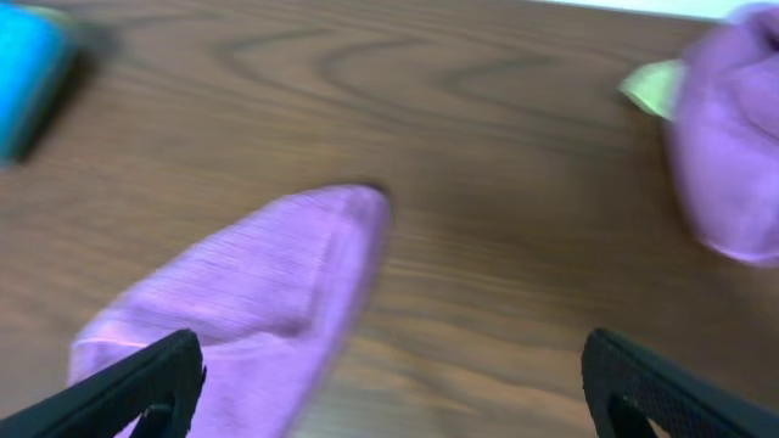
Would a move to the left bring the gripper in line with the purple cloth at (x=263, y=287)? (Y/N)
Y

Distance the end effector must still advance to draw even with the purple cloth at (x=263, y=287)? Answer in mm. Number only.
151

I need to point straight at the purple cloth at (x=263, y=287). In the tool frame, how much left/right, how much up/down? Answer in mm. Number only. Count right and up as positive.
(-84, -84)

